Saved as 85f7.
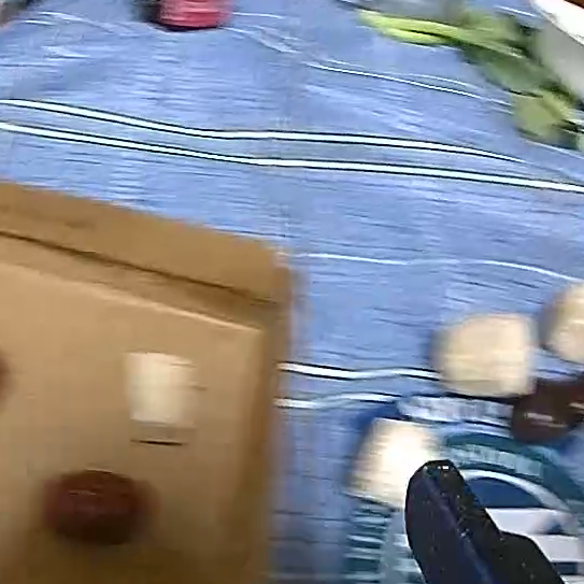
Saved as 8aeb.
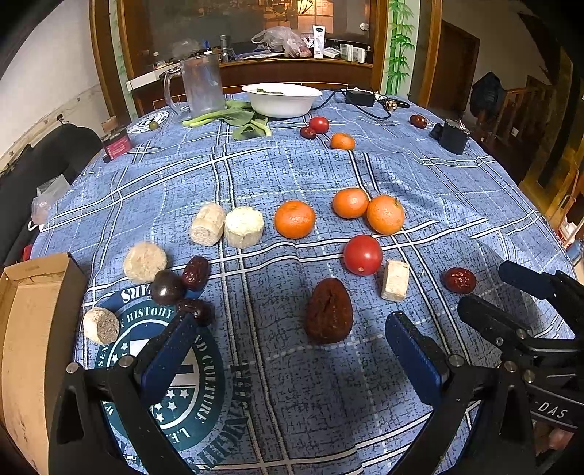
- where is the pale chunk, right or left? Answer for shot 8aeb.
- right
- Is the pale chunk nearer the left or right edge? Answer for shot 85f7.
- left
